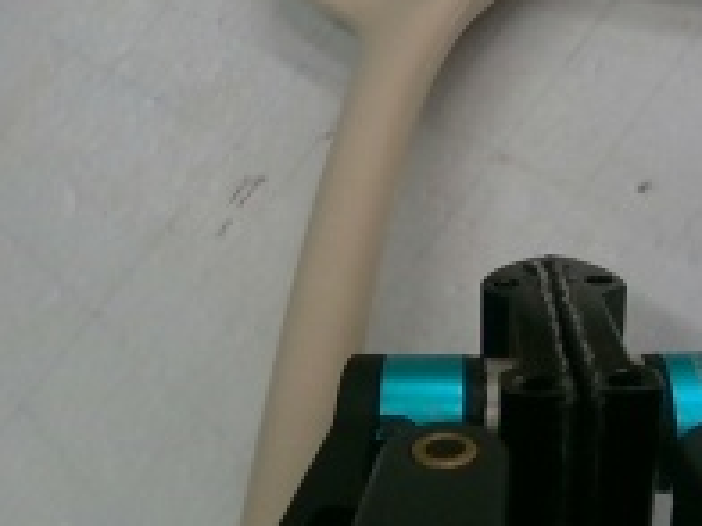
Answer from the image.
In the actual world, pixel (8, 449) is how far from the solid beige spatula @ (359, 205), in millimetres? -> 99 mm
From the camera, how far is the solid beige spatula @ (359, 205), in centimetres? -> 11.6 cm
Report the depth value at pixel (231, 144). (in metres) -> 0.180 m
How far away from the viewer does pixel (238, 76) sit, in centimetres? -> 19.1 cm
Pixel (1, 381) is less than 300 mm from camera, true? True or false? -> true
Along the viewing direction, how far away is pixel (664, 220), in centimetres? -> 12.1 cm
